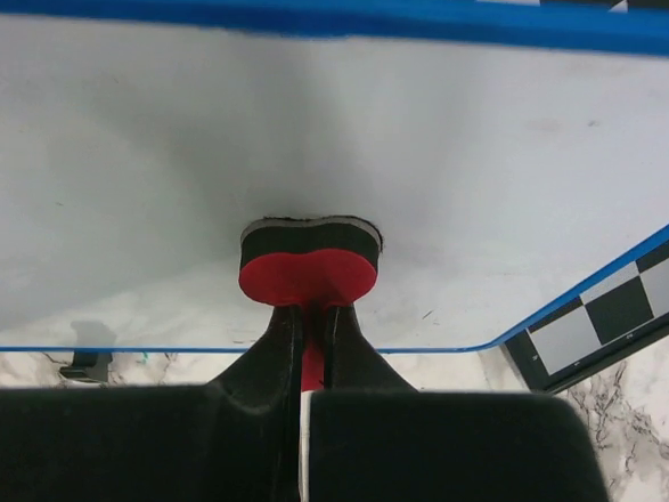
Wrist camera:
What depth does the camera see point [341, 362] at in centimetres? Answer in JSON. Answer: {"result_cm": 9.0}
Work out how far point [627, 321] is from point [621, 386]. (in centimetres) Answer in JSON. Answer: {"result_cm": 7.7}
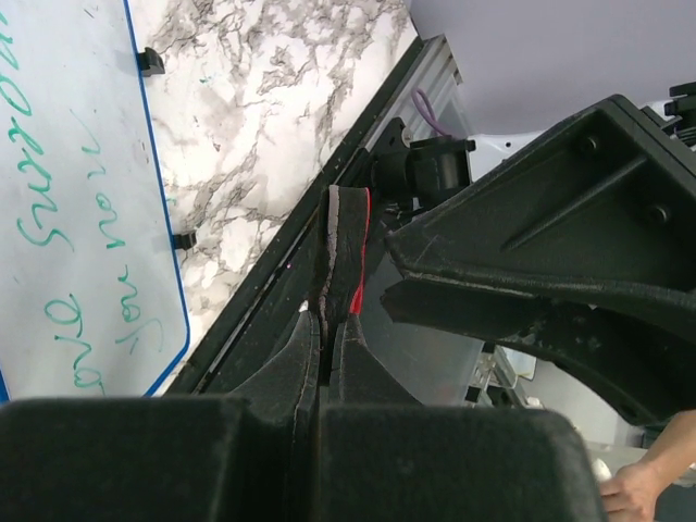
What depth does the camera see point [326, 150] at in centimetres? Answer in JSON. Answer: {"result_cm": 52.3}
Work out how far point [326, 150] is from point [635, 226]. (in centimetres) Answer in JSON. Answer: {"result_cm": 43.1}
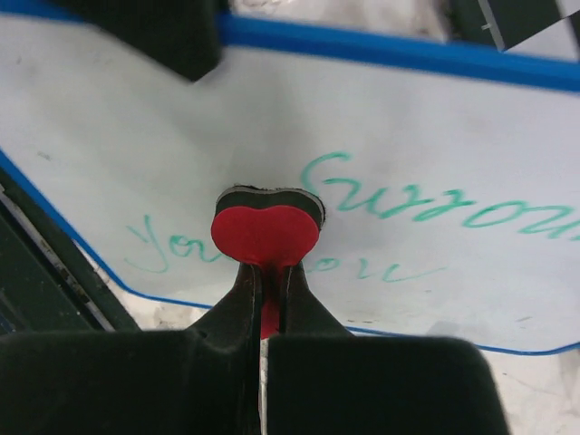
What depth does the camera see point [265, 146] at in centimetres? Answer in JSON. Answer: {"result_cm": 10.2}
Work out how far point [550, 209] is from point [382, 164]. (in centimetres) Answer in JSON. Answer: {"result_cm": 5.8}
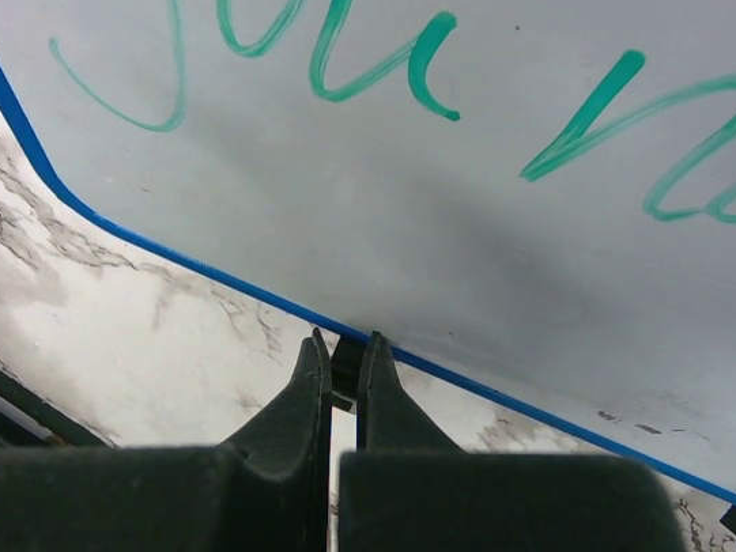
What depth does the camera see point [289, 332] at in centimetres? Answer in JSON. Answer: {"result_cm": 19.7}
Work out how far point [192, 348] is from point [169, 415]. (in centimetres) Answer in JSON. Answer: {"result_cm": 3.5}
